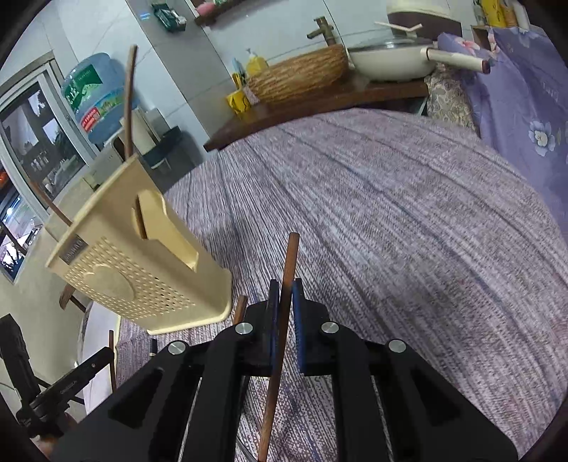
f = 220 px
Q: Camera distance of the point at column 337, row 132? Use m. A rough figure will do.
A: 0.35 m
Q: In this picture, how far from the camera is the point at column 390, row 126? Use m. A rough figure will do.
A: 0.30 m
Q: From the camera's point of view, how much farther is the point at column 259, row 118 than the point at column 374, row 198? Use m. A rough figure will do.
A: 0.43 m
Q: Who's closer to the camera, the point at column 383, row 118 or the point at column 150, row 278?
A: the point at column 150, row 278
Q: What depth would a depth sensor at the camera report for the point at column 434, row 127? Use m. A rough figure will do.
A: 0.26 m
Q: Taking depth into account, what's the distance between the point at column 383, row 118 and the point at column 337, row 132? Use m. A rough figure will do.
A: 0.09 m
